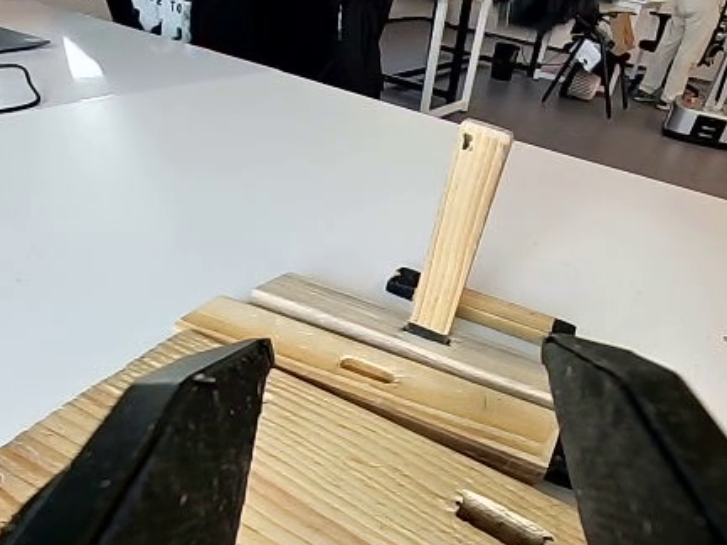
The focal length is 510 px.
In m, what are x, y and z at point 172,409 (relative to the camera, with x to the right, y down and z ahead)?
(-0.025, 0.018, 0.067)

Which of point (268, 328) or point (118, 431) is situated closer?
point (118, 431)

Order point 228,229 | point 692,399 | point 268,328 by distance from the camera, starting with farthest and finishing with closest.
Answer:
1. point 228,229
2. point 268,328
3. point 692,399

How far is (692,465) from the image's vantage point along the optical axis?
5.4cm

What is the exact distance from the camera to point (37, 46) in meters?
0.788

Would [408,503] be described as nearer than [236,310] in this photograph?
Yes

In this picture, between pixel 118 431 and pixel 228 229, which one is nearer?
pixel 118 431

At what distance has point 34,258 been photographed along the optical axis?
13.74 inches

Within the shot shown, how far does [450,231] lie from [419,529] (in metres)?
0.145

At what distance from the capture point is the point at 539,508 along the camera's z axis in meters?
0.197

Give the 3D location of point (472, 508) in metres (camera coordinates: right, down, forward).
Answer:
(0.044, 0.097, 0.199)

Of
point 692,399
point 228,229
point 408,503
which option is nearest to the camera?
point 692,399

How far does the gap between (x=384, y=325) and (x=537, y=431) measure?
106mm

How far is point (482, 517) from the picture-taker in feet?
0.649

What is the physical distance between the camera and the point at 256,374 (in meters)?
0.094

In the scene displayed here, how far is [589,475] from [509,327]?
0.255 m

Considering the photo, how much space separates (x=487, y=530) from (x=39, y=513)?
18.1 cm

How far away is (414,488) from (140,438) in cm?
16.1

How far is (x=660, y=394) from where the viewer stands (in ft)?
0.211

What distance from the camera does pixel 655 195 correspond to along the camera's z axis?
0.552 metres

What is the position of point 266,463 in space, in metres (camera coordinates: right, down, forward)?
(-0.039, 0.078, 0.204)

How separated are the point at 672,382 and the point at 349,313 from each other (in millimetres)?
245

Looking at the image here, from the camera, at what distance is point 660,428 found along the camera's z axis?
0.194 feet
